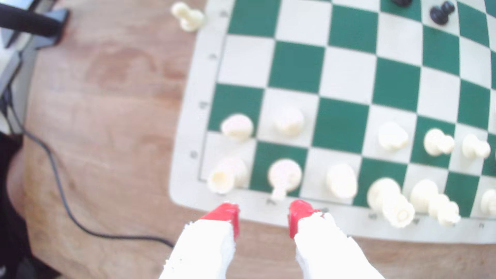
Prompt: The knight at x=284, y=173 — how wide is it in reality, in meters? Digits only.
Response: 0.022

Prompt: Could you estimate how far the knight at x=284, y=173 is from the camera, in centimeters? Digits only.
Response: 21.1

